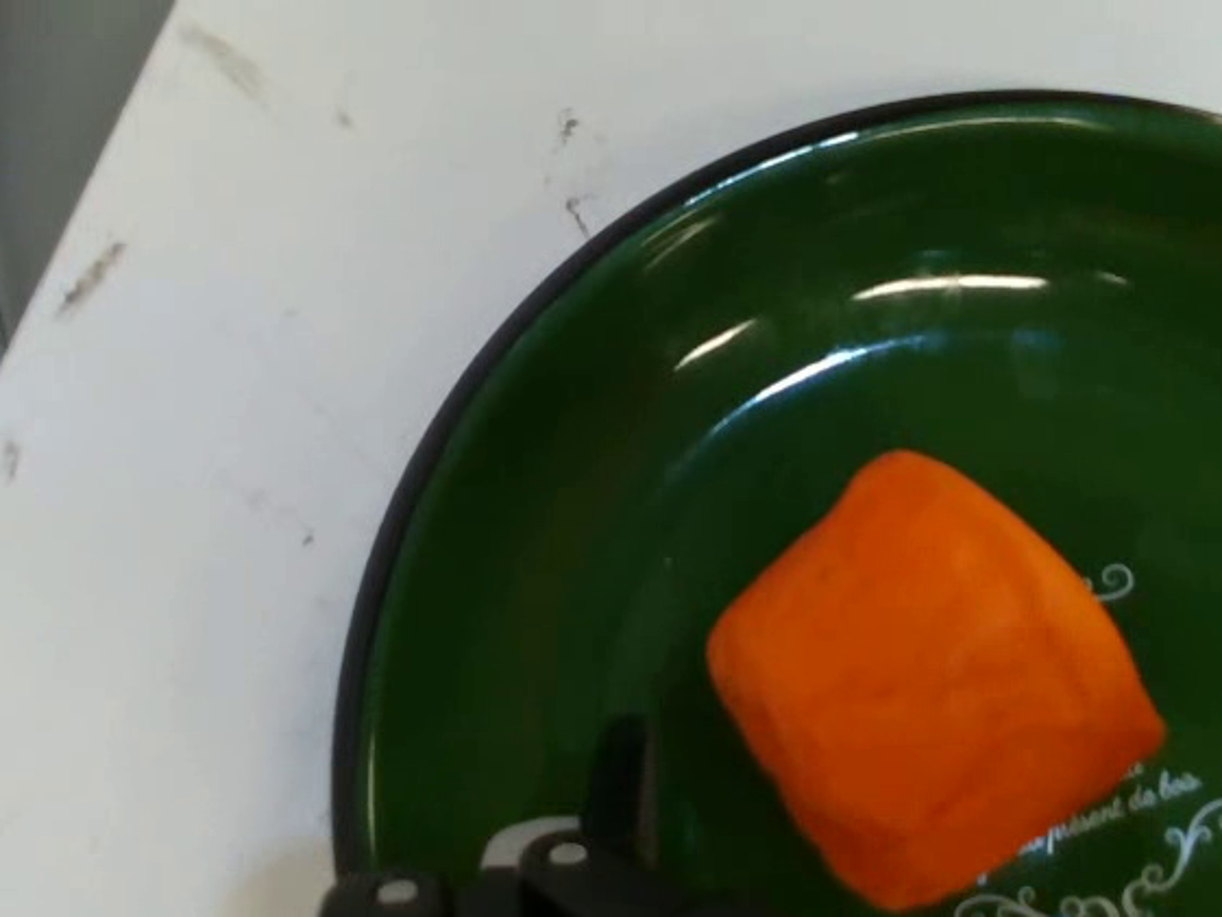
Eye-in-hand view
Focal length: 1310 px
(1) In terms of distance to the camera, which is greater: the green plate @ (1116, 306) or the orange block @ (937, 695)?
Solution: The green plate
